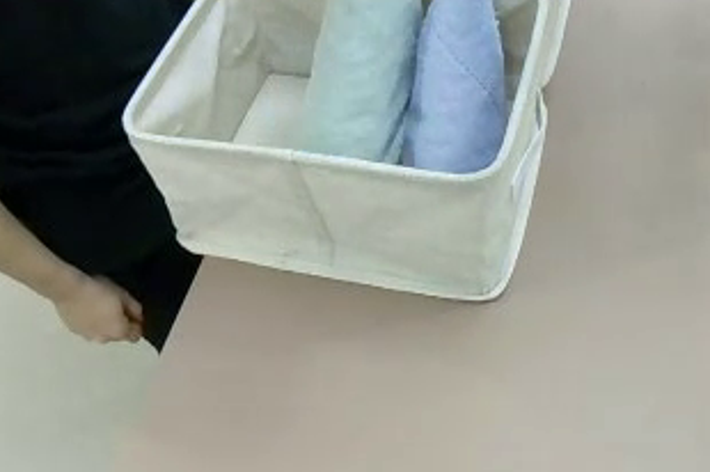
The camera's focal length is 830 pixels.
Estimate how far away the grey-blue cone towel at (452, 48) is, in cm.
61.1
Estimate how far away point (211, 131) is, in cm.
69.3
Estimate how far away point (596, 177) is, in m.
0.681
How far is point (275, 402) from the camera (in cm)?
59.4
